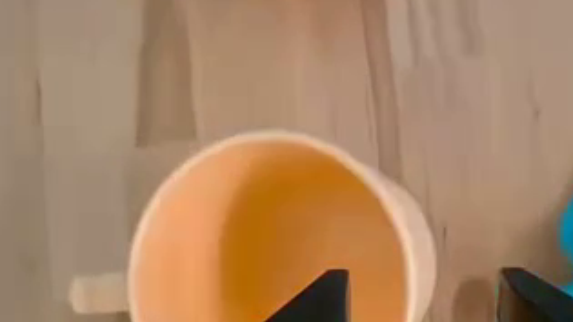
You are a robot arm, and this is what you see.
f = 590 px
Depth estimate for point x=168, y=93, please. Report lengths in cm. 28.8cm
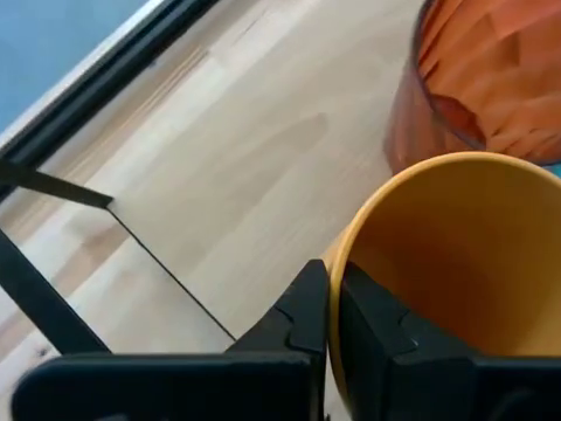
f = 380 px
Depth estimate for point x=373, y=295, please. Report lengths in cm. 8.1cm
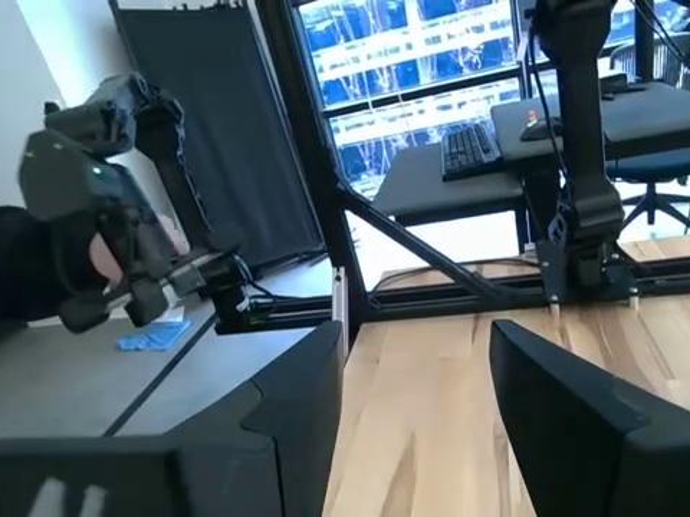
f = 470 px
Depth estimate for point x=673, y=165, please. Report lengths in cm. 233.0cm
